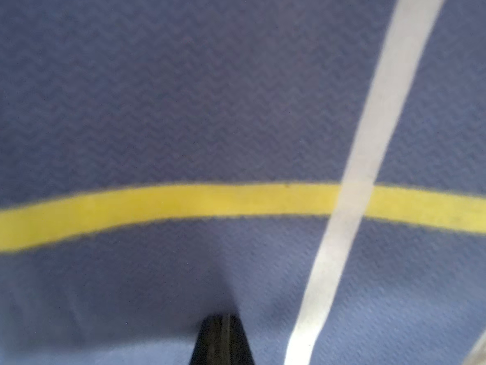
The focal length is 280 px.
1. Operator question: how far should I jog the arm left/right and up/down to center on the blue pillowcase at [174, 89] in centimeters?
The offset is 1.1 cm left and 7.6 cm up.
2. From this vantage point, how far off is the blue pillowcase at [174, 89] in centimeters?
About 5.9 cm from the camera.
